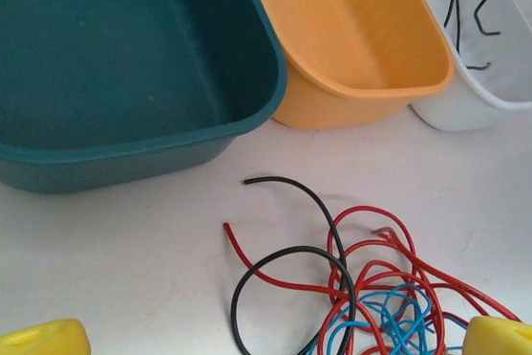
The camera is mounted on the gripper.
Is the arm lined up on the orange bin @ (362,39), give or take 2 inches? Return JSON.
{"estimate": false}
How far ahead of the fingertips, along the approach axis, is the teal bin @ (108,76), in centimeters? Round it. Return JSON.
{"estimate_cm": 16}
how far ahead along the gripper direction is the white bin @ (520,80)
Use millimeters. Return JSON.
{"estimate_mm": 337}
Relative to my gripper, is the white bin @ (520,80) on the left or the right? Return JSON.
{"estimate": "right"}
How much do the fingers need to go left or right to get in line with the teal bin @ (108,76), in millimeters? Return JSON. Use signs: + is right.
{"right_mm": -99}
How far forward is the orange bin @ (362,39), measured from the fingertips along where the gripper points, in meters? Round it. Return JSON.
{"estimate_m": 0.30}
